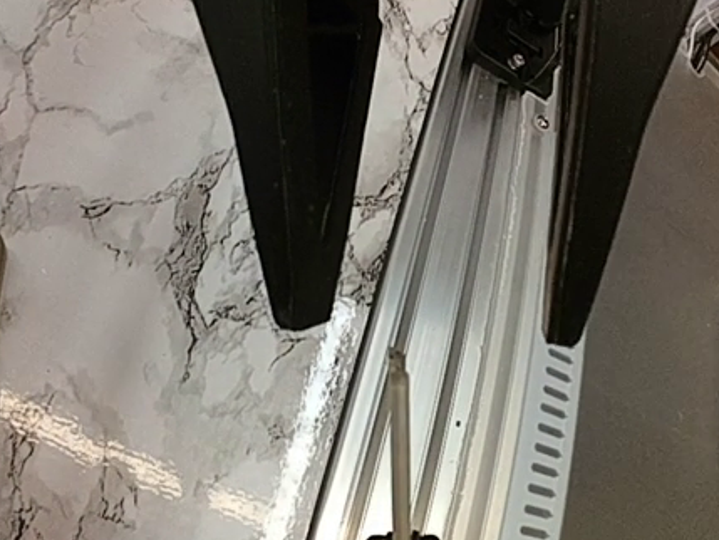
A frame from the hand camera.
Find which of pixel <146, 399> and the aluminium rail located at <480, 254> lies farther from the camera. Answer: The aluminium rail located at <480, 254> sits farther back.
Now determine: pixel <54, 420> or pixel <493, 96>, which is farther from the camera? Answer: That's pixel <493, 96>.
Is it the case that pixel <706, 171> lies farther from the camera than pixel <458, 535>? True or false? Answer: true
